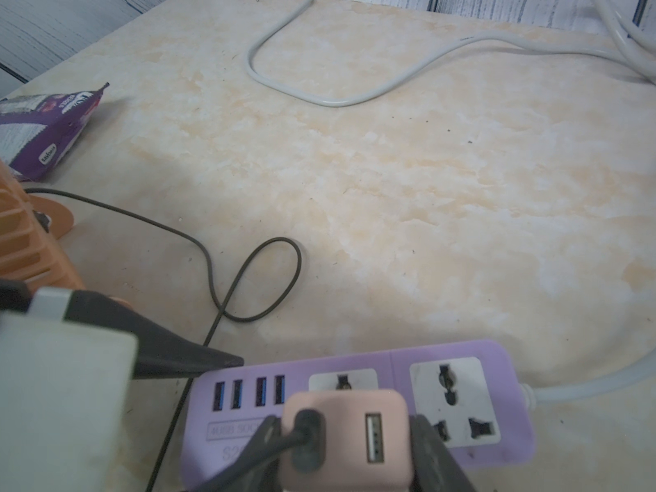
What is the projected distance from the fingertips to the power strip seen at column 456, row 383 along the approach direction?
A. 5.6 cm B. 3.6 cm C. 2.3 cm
C

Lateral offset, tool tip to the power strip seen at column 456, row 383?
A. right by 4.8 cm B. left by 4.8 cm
A

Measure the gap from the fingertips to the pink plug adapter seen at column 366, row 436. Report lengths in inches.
0.6 in

